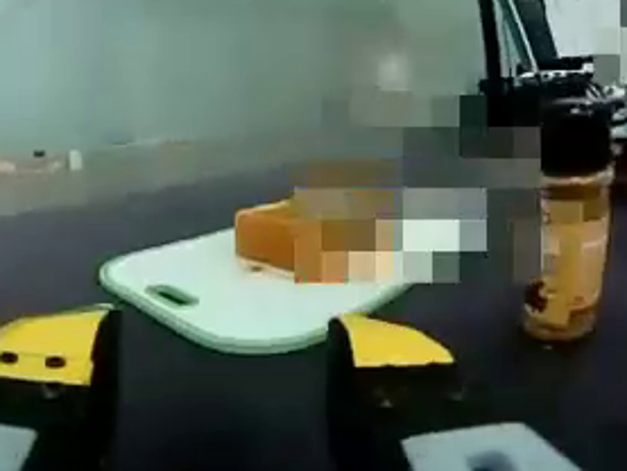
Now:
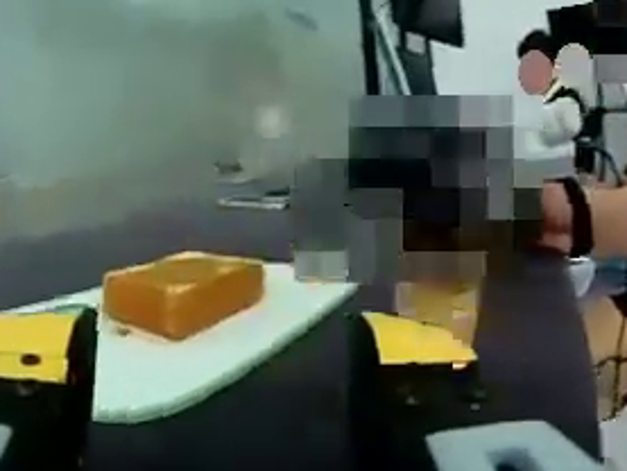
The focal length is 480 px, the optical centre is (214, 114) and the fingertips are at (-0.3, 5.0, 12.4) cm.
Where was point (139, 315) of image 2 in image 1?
[269, 252]
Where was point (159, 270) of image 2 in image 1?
[289, 208]
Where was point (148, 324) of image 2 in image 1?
[277, 261]
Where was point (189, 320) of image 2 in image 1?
[315, 258]
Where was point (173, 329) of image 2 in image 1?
[299, 266]
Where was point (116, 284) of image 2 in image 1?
[247, 222]
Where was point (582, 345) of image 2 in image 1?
out of view
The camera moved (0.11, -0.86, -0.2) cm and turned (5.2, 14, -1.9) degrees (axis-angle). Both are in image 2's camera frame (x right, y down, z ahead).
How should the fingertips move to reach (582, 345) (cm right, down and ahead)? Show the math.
In image 1: out of view, so can't triangulate
Depth by eye ≈ 18.3 cm
Right of the camera ≈ 20.5 cm
Down from the camera ≈ 12.8 cm
Offset = (right, down, depth) − fingertips = (20.5, 12.8, 18.3) − (-0.3, 5.0, 12.4) = (20.8, 7.8, 5.9) cm
Between the fingers? no
